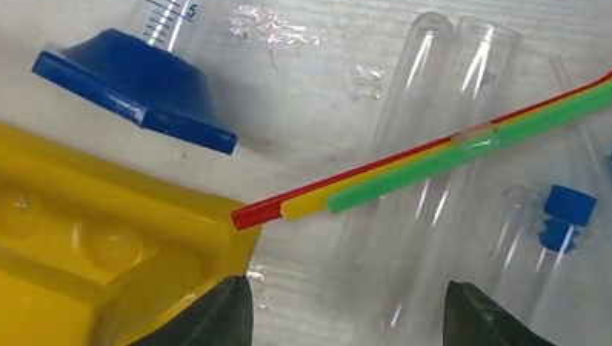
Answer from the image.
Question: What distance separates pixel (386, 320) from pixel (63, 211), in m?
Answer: Close to 0.102 meters.

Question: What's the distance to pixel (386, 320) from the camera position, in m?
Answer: Somewhere near 0.201 meters.

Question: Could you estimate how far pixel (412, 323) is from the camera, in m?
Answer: Estimated at 0.200 meters.

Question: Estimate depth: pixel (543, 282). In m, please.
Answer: Maybe 0.190 meters.

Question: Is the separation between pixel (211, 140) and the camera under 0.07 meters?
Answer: no

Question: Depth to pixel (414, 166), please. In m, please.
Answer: About 0.169 meters from the camera.

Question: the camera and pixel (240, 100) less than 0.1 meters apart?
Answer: no

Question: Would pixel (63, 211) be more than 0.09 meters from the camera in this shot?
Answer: yes

